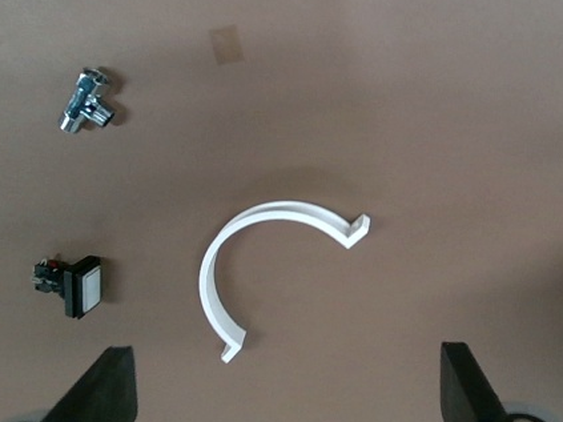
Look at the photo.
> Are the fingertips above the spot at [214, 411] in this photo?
Yes
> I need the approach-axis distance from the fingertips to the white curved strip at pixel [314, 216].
Around 286 millimetres
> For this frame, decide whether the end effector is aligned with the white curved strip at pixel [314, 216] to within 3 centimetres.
Yes
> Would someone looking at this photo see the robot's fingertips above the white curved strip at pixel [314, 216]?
No
